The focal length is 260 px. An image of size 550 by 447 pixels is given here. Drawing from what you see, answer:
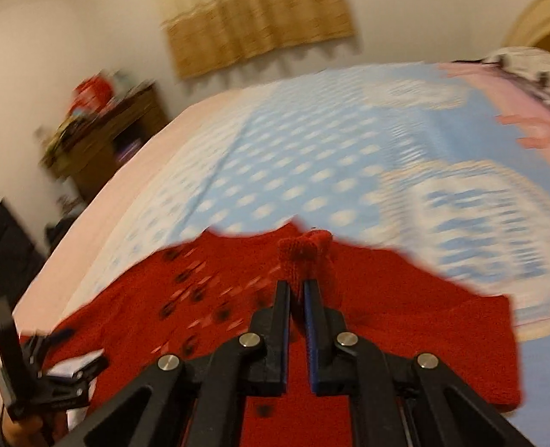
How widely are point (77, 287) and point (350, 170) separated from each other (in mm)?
620

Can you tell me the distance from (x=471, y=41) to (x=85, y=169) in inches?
115.54

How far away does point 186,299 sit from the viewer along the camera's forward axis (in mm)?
343

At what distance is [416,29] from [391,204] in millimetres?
1840

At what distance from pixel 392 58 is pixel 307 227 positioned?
185.8 cm

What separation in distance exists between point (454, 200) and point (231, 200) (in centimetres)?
38.4

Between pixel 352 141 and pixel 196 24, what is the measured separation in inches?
76.30

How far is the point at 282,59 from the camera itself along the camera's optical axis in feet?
5.753

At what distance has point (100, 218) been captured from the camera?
0.643 meters

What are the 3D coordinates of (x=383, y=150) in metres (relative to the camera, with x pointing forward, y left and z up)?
(0.455, -0.203, 0.138)

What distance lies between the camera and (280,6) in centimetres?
140.1

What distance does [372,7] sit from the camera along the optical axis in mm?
1287

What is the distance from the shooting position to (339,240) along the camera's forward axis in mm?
332

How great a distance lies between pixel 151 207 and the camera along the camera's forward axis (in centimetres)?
58.0

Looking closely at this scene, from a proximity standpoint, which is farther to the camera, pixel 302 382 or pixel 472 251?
pixel 472 251

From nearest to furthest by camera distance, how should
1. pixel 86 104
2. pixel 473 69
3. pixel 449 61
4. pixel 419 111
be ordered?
pixel 419 111 → pixel 473 69 → pixel 449 61 → pixel 86 104

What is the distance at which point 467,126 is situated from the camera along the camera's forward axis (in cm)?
43.6

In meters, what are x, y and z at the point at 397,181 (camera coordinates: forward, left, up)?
(0.385, -0.194, 0.067)

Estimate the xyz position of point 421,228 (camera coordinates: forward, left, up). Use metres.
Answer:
(0.309, -0.192, -0.007)

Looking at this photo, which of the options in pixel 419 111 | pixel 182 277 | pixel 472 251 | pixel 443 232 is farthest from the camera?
pixel 419 111

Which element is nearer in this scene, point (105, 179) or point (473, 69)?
point (473, 69)

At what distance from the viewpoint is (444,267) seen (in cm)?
26.0

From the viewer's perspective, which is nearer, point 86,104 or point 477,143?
point 477,143
